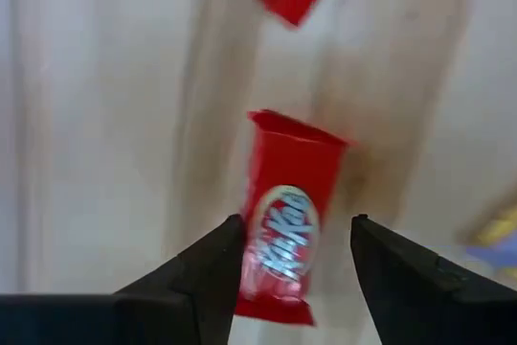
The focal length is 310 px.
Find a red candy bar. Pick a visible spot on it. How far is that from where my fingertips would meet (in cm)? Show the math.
Where the fingertips would meet: pixel (298, 229), depth ≈ 11.0 cm
Red candy bar: pixel (298, 151), depth ≈ 10.0 cm
Forward = object depth − fingertip depth = 10.0 − 11.0 = -1.0 cm
Right of the fingertips ≈ -0.1 cm
Down from the fingertips ≈ -2.7 cm
Distance = √(forward² + right² + down²) = √((-1.0)² + (-0.1)² + (-2.7)²) = 2.9 cm
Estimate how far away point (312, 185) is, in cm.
10.3
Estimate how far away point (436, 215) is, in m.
0.119
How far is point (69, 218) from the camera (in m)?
0.117
